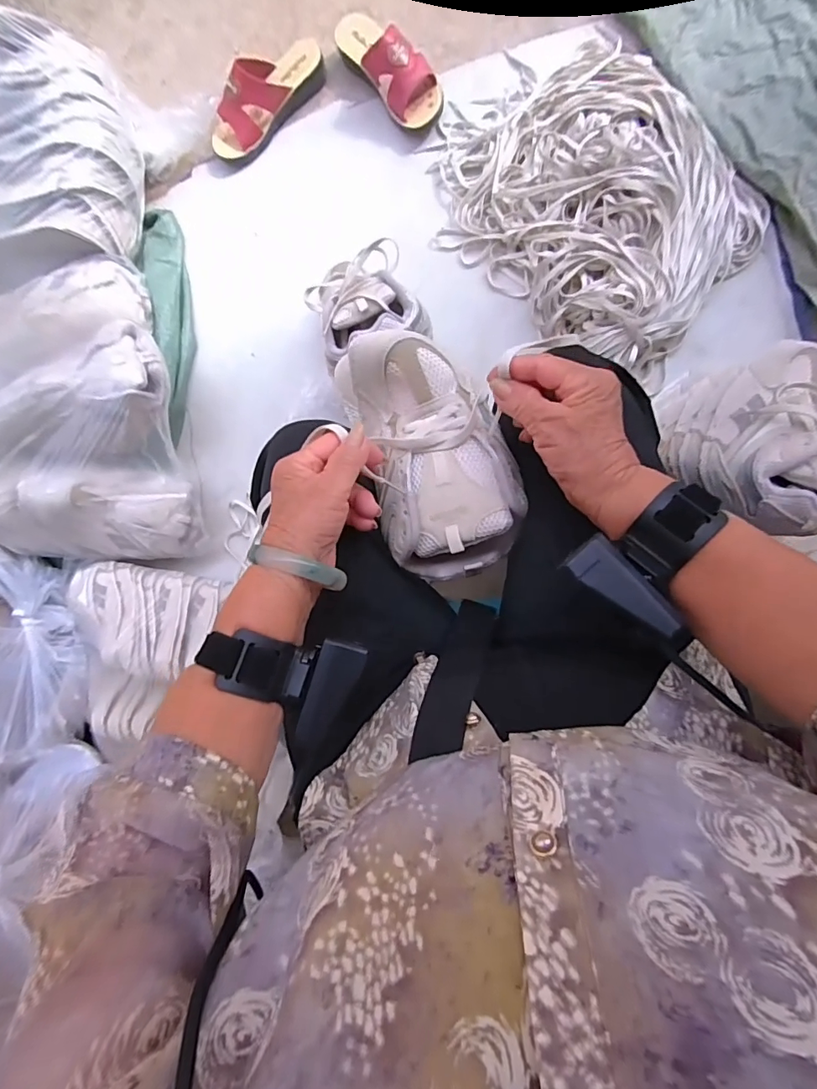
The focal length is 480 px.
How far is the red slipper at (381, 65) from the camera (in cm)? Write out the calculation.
Edges: (346, 14), (433, 122)
Physical span across the line of sight ≈ 22.1 cm
Apparent span = √((433 - 346)² + (122 - 14)²) = 139 px
Depth = focal length × physical span / apparent span = 480 × 22.1 / 139 = 76.3 cm
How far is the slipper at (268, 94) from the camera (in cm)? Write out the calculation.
Edges: (315, 41), (212, 150)
Physical span across the line of sight ≈ 24.9 cm
Apparent span = √((315 - 212)² + (150 - 41)²) = 150 px
Depth = focal length × physical span / apparent span = 480 × 24.9 / 150 = 79.7 cm
